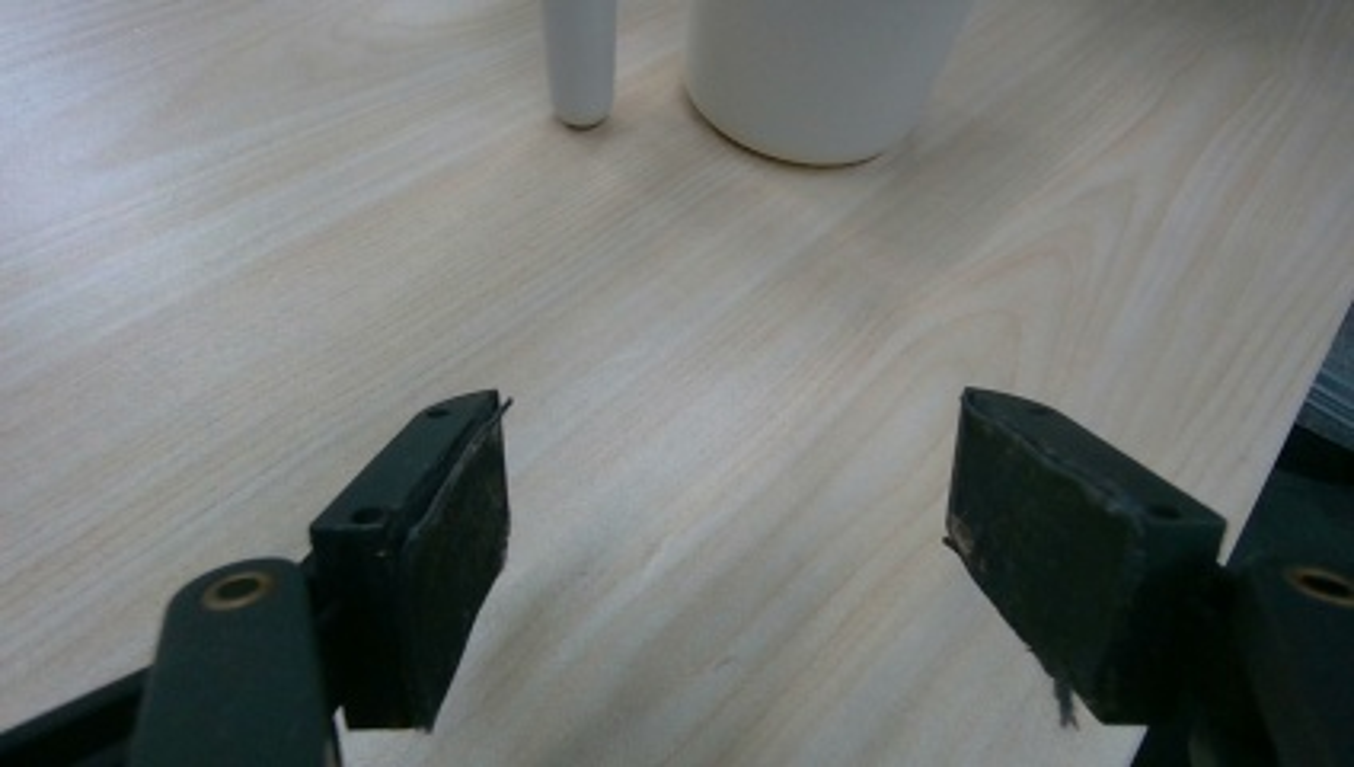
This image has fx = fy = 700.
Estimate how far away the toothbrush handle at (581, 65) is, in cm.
17.8
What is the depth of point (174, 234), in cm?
15.7
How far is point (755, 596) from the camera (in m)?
0.125
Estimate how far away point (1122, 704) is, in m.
0.068
